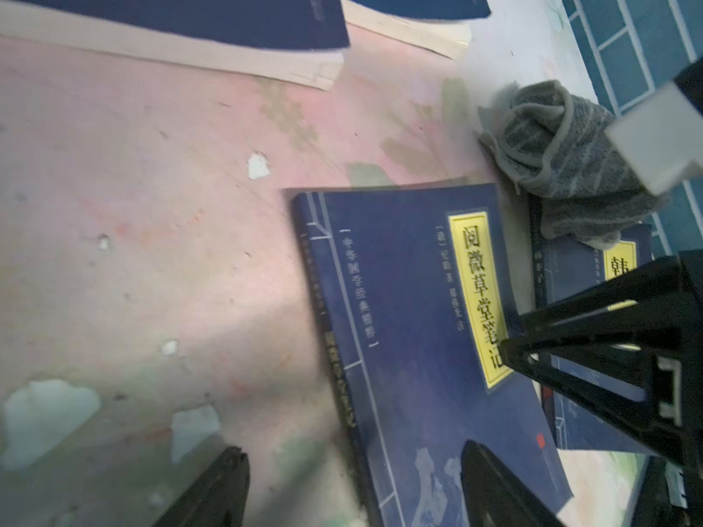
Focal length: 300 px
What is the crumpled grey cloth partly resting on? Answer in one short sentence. It is partly resting on a dark blue book at the right.
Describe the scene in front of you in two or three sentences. Several dark blue paperback books lie on a worn, pinkish surface with faded leaf patterns and chipped patches. A crumpled grey cloth sits towards the upper right, and a black gripper reaches in from the right over the books. The tips of two dark fingers show along the bottom edge.
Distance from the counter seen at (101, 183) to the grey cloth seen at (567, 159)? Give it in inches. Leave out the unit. 10.1
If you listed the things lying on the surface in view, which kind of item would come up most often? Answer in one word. Books
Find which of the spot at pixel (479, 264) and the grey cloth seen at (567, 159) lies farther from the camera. grey cloth seen at (567, 159)
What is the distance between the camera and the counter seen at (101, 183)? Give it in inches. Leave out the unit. 3.6
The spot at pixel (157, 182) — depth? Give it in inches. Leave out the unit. 4.0
